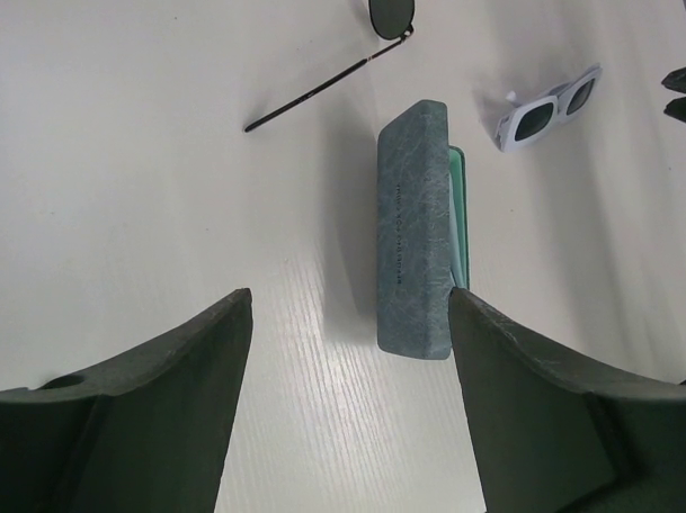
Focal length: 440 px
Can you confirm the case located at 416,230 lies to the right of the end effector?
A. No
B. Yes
B. Yes
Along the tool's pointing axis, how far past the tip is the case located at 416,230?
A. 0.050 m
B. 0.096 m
B. 0.096 m
